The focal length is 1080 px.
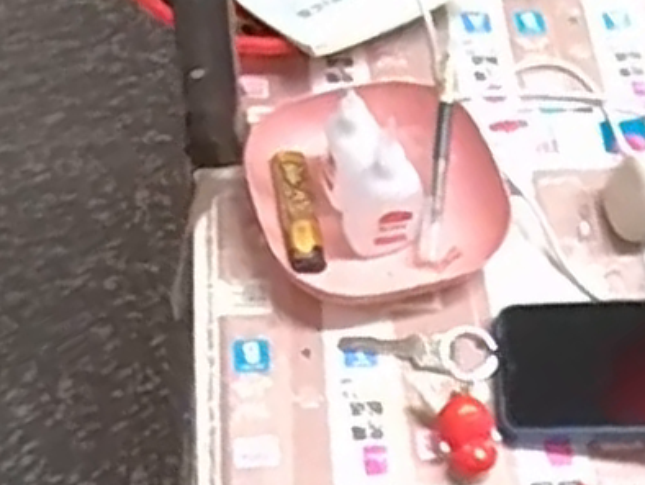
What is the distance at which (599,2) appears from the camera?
721mm

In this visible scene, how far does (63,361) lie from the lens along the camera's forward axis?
4.322 feet

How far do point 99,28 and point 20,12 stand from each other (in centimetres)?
13.8

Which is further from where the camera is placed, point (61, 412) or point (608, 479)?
point (61, 412)

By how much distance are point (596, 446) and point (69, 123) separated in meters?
1.129

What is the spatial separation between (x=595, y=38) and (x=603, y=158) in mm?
97

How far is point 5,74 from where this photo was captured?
5.159 feet

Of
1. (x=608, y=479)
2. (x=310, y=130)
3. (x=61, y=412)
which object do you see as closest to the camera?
(x=608, y=479)

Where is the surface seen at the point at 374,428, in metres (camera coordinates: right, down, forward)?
(0.027, 0.096, 0.559)

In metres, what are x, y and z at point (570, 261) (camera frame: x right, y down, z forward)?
(0.140, 0.010, 0.614)

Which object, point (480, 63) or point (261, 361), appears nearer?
point (261, 361)

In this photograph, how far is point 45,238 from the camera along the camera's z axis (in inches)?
55.34

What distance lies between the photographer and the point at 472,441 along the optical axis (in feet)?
1.754

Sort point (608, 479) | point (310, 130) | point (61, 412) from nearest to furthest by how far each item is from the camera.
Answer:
point (608, 479) < point (310, 130) < point (61, 412)

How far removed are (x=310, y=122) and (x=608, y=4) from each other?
0.233 metres

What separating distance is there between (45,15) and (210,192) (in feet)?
3.723

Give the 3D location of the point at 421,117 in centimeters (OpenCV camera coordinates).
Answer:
(6.0, -7.6, 64.8)

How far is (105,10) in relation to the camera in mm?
1638

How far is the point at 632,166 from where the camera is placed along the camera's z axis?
618mm

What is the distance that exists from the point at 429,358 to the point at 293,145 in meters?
0.152

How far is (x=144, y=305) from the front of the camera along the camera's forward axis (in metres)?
1.350

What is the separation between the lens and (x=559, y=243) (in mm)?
618
